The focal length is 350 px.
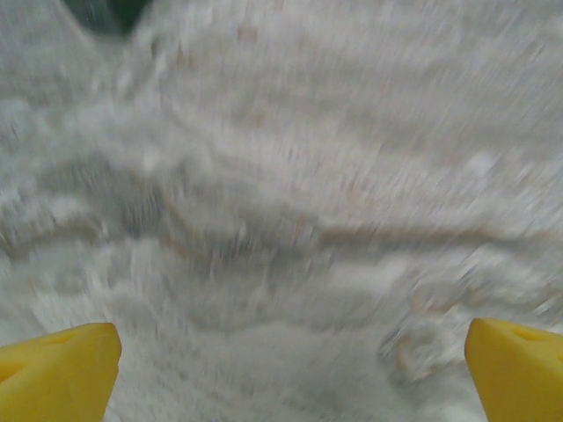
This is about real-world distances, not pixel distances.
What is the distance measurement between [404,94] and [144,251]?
0.17m

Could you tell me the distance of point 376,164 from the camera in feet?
0.59

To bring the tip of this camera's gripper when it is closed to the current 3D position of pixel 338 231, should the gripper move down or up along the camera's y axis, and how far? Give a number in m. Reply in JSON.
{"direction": "up", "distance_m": 0.025}

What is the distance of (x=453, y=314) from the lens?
0.482ft

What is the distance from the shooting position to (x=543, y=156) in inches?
6.73

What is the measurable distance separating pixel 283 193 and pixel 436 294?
8.6 centimetres

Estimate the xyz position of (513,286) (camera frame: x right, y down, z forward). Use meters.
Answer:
(0.099, 0.032, 0.149)

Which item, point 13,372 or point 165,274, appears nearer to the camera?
point 13,372

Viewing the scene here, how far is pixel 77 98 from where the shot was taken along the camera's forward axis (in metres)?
0.23

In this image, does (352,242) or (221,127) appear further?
(221,127)

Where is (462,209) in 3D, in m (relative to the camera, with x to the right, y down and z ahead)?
(0.085, -0.001, 0.165)

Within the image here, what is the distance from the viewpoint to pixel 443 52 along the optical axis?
205 mm

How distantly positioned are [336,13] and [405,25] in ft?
0.15

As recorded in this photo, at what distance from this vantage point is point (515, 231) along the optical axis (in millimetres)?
158

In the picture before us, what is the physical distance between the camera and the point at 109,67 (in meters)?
0.23

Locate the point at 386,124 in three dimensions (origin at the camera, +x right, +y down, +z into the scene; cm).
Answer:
(5.5, -4.8, 18.9)

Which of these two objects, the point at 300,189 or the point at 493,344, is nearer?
the point at 493,344

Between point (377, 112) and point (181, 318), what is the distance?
149 mm

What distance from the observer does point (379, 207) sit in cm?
17.0

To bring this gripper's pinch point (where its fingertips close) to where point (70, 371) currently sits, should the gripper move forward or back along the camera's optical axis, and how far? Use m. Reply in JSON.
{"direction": "back", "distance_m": 0.018}

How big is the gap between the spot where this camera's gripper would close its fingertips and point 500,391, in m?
0.05

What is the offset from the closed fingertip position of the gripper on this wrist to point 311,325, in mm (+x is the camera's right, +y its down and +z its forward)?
(10, 15, 59)

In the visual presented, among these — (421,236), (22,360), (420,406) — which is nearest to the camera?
(22,360)

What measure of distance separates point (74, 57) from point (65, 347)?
9.45 inches

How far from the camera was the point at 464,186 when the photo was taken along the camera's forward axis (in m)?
0.17

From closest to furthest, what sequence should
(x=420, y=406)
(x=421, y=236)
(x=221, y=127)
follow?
(x=420, y=406), (x=421, y=236), (x=221, y=127)

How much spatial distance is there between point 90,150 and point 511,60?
25.3 cm
